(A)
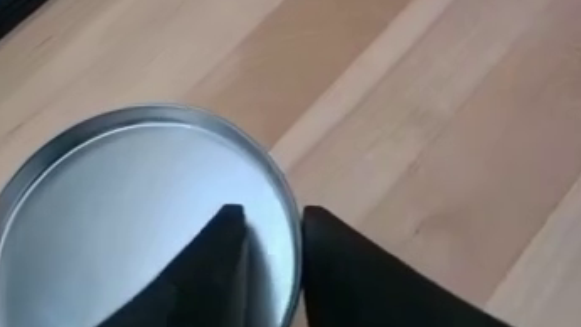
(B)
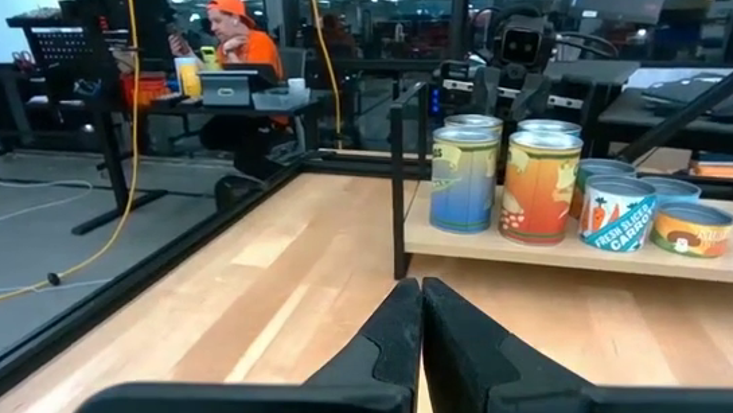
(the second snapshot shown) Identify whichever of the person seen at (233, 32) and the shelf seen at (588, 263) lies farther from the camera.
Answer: person
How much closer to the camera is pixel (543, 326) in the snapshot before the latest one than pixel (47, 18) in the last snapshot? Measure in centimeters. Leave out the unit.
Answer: 187.2
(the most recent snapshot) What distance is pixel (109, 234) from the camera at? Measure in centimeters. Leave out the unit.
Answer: 252.5
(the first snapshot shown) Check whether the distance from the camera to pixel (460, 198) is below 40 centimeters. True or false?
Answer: True
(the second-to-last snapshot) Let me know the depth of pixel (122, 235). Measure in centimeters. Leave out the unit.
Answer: 10.3
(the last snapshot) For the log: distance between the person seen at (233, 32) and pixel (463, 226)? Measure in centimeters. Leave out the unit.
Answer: 258.0
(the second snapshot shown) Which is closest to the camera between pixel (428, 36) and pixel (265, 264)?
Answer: pixel (265, 264)
